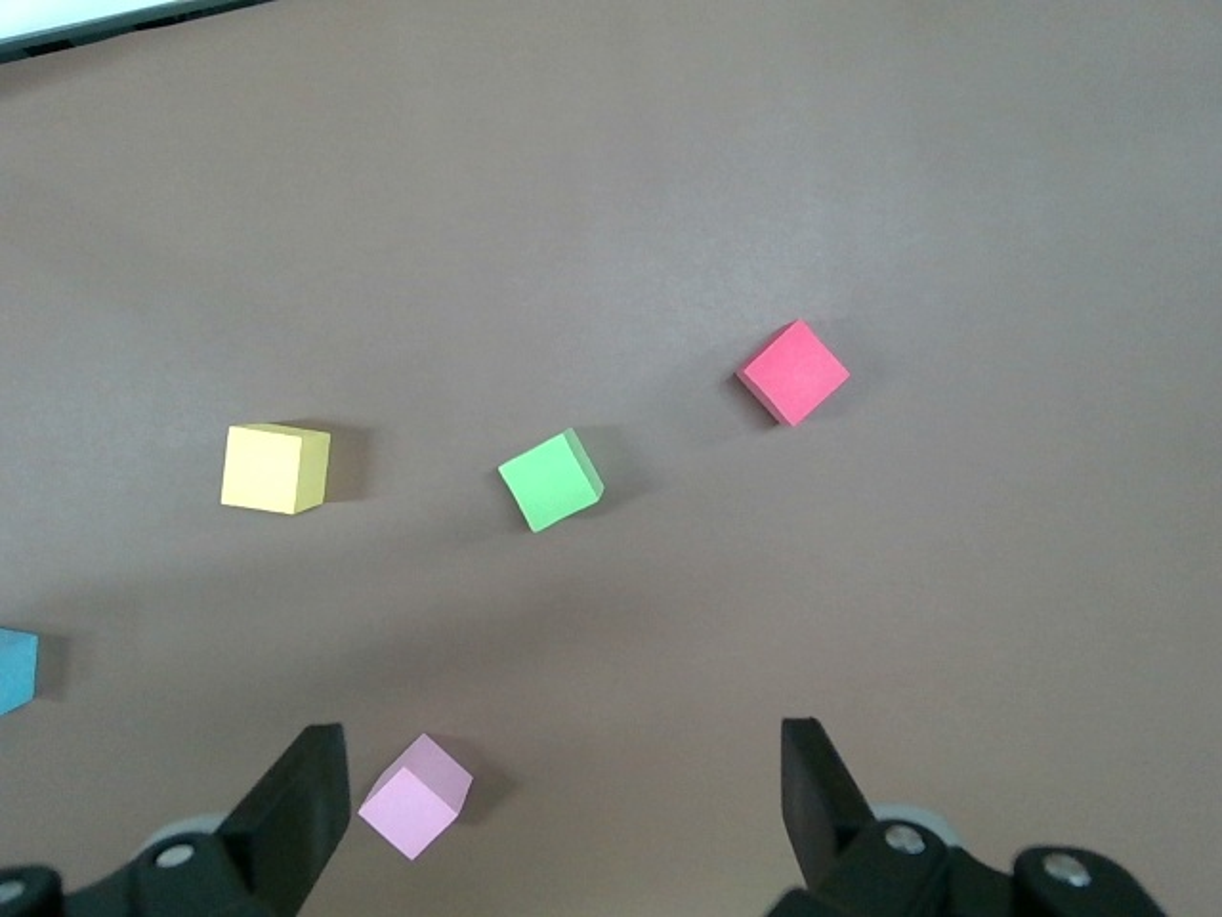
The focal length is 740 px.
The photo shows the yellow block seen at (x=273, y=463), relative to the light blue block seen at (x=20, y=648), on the right.
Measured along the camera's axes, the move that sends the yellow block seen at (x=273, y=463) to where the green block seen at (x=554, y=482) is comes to 22.5 centimeters to the right, 1.5 centimeters down and 1.1 centimeters back.
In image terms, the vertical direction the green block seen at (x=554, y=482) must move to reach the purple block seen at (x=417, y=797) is down.
